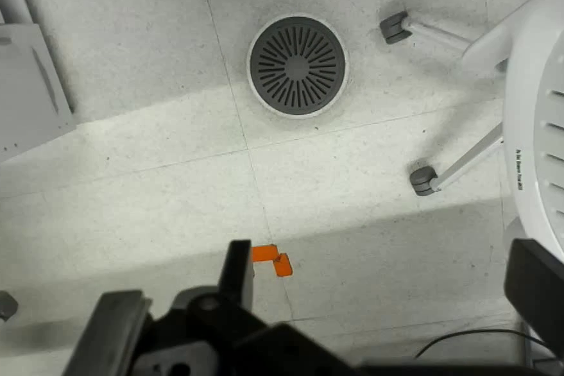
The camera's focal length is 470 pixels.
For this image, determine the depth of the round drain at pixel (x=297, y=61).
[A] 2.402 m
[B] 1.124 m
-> B
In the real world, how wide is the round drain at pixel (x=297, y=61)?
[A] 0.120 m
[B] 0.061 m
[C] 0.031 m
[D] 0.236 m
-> D
